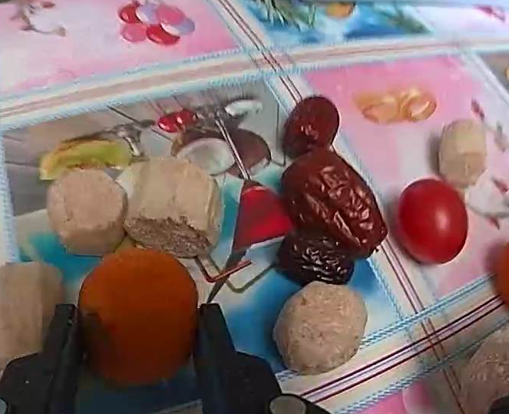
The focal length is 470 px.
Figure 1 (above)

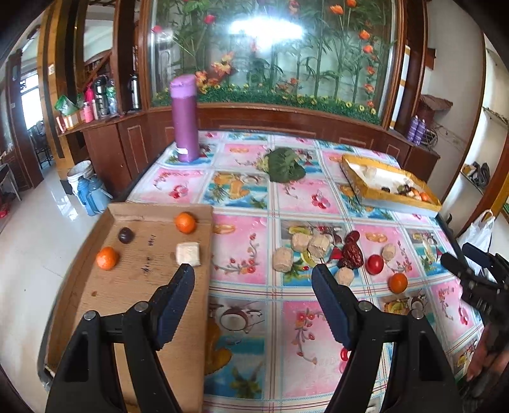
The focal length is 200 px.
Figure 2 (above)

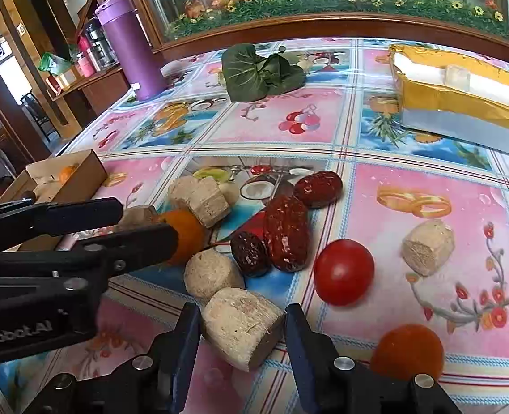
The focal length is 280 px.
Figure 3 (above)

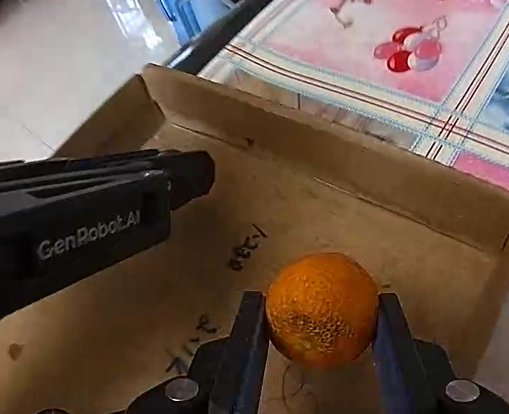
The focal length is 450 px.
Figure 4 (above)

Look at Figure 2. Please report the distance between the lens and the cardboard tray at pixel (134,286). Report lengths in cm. 21.6 cm
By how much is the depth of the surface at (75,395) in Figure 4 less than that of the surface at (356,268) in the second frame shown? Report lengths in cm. 8.7 cm
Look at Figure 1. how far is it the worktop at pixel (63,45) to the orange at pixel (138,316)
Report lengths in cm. 16.7 cm
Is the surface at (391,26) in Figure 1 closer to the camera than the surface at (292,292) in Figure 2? no
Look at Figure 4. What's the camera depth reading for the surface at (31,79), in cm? 200.2 cm
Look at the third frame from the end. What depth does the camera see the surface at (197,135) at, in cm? 45.2 cm
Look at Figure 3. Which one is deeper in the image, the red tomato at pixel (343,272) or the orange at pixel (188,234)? the orange
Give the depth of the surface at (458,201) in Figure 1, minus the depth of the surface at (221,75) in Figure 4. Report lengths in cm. -9.6 cm
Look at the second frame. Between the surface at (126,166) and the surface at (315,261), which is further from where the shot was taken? the surface at (126,166)
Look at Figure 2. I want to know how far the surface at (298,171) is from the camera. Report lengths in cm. 45.1 cm
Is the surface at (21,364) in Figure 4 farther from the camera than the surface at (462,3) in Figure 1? no
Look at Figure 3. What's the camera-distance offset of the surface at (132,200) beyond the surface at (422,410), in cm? 18.6 cm
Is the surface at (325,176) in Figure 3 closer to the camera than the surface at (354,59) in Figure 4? yes
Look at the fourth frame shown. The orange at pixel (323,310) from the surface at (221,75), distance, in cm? 19.8 cm
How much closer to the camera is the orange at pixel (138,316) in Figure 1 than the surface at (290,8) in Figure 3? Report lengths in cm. 87.5 cm
